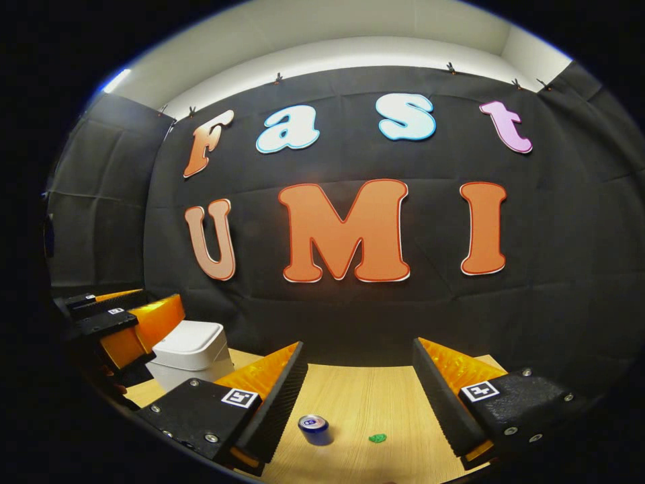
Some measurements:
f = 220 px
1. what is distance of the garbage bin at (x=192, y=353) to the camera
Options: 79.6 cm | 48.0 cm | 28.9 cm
28.9 cm
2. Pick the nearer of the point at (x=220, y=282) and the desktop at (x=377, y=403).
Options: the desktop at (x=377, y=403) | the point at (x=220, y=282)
the desktop at (x=377, y=403)
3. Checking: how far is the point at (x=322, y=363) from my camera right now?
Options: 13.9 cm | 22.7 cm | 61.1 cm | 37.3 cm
61.1 cm
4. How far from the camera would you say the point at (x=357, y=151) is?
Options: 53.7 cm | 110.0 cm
53.7 cm
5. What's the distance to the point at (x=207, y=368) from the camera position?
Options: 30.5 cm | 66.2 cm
30.5 cm
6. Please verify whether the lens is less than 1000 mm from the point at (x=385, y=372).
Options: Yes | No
Yes
